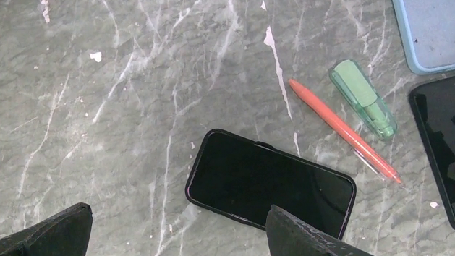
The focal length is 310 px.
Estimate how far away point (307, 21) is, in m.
0.320
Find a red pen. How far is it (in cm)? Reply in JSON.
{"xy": [341, 129], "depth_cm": 29.8}
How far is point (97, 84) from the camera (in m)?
0.316
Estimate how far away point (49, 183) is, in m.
0.306
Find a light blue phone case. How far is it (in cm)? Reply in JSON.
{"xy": [442, 30], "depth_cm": 31.3}
